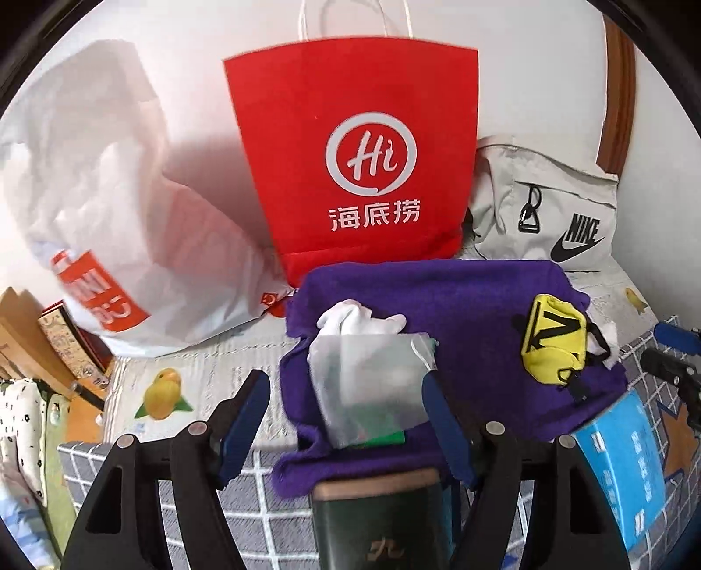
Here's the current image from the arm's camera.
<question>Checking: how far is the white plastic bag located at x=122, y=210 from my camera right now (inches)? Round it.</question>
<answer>5 inches</answer>
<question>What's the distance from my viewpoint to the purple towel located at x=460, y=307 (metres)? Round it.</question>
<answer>0.29 metres</answer>
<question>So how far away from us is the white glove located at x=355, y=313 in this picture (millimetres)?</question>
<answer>218 millimetres</answer>
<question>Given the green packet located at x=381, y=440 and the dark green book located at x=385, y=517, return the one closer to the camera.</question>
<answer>the dark green book</answer>
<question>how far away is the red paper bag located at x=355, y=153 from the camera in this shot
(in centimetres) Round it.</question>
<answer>22 centimetres</answer>
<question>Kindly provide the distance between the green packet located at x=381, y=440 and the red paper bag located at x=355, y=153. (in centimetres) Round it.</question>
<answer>25 centimetres</answer>
